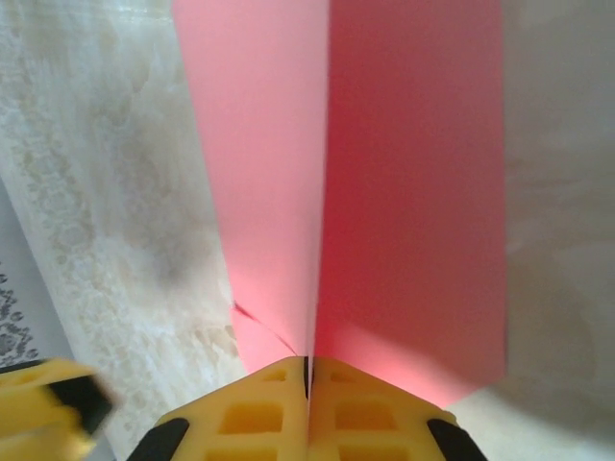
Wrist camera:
Guess how far point (248, 73) is from the lens. Give it in mm. Reply in plain English. 108 millimetres.
If I drew a straight line from point (29, 301) to point (248, 73), how long would it be in mm? Reply in plain English. I get 607 millimetres.
Estimate the true distance between point (324, 111) and point (196, 50). Give it in mm. Reply in plain English. Somewhere around 58 millimetres.
Say the depth of point (196, 50). Give it in mm. Reply in plain English. Looks like 122 millimetres.
Range to point (29, 301) in mm? Reply in plain English. The depth is 549 millimetres.
From where the camera stands, is point (163, 27) or point (415, 408) closer? Reply in plain English. The closer one is point (415, 408).
How far is point (163, 27) away from point (415, 408) in mm? Reply in plain English. Roughly 141 millimetres.
